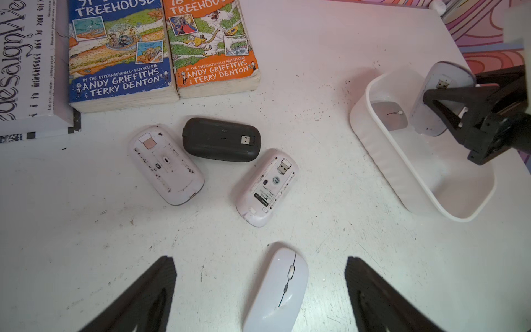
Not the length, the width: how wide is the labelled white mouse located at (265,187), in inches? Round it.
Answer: Probably around 2 inches.
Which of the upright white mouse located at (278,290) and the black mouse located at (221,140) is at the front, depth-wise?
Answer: The upright white mouse.
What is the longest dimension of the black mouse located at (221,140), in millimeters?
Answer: I make the black mouse located at (221,140) about 111 millimeters.
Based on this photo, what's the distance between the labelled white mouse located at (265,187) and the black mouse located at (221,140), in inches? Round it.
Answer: Best guess: 4 inches.
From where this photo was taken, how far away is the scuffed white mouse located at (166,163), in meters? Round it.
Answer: Looks like 0.24 meters.
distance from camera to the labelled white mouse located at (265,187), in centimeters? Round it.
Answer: It's roughly 26 centimeters from the lens.
